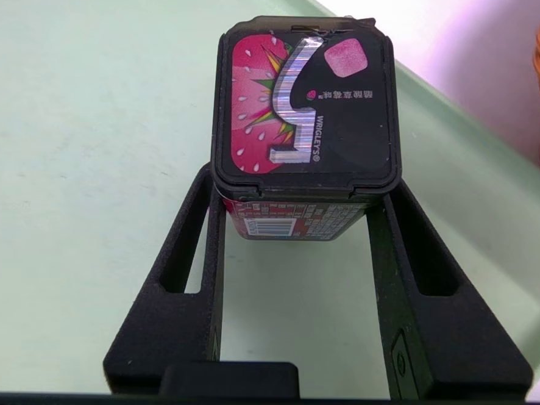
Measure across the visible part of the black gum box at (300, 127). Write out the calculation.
Physical span ≈ 4.6 cm
Edge pixels: (213, 127), (397, 129)
Span in pixels = sqrt((397 - 213)^2 + (129 - 127)^2) = 184 px
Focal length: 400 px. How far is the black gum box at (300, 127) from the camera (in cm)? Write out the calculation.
Depth = focal length * physical span / span in pixels = 400 * 4.6 / 184 = 10.0 cm
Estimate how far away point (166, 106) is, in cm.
20.8
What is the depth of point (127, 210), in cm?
19.2
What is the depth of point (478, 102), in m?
0.20
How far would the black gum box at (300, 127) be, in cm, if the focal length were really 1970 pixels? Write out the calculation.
Depth = focal length * physical span / span in pixels = 1970 * 4.6 / 184 = 49.2 cm
